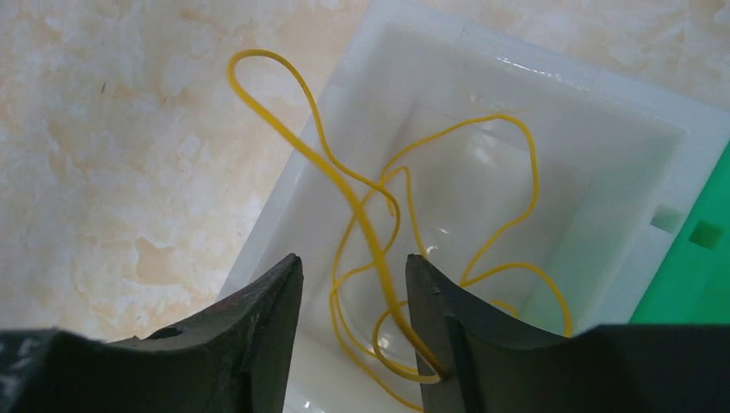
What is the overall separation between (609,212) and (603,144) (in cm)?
2.7

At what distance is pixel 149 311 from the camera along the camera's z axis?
238 millimetres

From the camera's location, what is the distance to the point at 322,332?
0.676ft

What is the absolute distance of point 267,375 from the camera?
91mm

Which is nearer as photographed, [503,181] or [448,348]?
[448,348]

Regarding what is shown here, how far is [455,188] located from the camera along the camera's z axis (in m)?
0.196

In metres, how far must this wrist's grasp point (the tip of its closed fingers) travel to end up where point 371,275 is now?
0.056

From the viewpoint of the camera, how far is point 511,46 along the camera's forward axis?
12.2cm

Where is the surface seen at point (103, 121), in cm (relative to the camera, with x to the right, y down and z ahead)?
(-18.6, -6.2, 26.2)

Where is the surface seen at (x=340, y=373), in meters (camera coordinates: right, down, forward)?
(-0.013, 0.089, 0.201)

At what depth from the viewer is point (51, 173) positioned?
10.61 inches

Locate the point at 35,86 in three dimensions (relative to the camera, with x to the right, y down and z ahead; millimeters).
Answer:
(-252, -94, 281)

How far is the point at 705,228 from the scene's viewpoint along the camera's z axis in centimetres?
16.5

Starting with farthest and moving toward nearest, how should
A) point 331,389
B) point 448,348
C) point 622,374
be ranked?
1. point 331,389
2. point 448,348
3. point 622,374

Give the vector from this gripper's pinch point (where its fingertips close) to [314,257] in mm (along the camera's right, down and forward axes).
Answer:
(-24, 6, 55)

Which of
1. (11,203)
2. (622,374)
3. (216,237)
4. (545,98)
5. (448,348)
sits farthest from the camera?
(11,203)

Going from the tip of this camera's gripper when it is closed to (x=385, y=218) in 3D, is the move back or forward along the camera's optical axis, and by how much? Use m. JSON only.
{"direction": "forward", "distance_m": 0.054}

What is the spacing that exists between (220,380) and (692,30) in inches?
9.63

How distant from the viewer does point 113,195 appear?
254 mm

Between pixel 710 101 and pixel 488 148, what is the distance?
0.102 metres

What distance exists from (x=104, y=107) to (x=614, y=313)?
1.046 feet

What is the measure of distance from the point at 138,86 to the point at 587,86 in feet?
0.894

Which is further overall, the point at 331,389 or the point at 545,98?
the point at 331,389

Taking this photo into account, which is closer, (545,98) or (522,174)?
(545,98)

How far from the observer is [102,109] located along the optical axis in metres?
0.263

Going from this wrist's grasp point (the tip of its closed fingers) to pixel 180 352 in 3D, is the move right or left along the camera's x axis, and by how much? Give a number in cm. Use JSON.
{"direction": "left", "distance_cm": 2.0}
